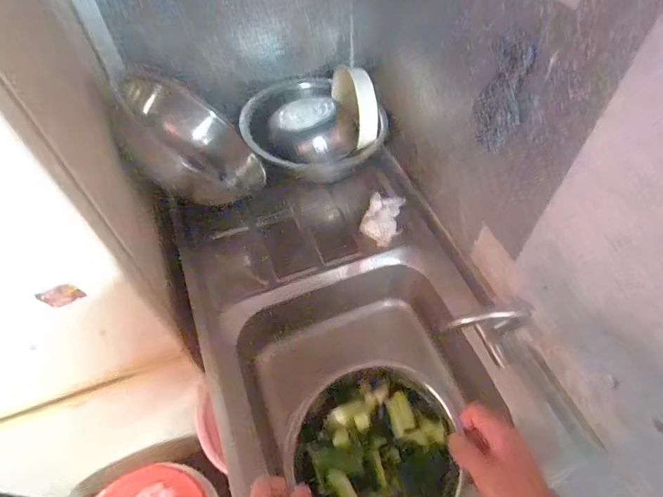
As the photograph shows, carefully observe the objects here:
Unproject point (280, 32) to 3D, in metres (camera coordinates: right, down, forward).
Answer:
(-0.119, -0.514, 0.959)

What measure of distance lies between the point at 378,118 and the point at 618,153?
0.551 metres

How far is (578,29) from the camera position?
414mm

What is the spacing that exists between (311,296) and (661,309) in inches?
23.00

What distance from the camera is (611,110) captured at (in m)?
0.403

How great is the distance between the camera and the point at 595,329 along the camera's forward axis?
50.6 cm

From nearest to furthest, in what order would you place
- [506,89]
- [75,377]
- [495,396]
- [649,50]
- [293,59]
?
1. [649,50]
2. [506,89]
3. [495,396]
4. [75,377]
5. [293,59]

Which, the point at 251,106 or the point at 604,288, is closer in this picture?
the point at 604,288

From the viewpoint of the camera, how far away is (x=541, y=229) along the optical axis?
555 millimetres

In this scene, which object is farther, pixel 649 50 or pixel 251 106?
pixel 251 106

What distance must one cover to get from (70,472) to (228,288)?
2.268 feet

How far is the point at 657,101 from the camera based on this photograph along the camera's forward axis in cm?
35.7

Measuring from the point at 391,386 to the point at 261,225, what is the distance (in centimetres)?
52.6

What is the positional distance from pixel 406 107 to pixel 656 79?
53.5 centimetres

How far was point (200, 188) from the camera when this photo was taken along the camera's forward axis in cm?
87.6

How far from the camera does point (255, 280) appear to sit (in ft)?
2.614

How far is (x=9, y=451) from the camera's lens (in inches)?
36.00

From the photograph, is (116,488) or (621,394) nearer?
(621,394)

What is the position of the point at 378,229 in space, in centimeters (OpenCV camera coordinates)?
(9.8, -3.8, 81.2)

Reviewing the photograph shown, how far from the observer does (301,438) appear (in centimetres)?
40.1

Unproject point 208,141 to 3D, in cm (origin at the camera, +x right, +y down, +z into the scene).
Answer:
(-26.7, -23.7, 91.1)

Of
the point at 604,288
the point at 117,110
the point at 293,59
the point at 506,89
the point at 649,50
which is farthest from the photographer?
the point at 293,59

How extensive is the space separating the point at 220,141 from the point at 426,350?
0.646m
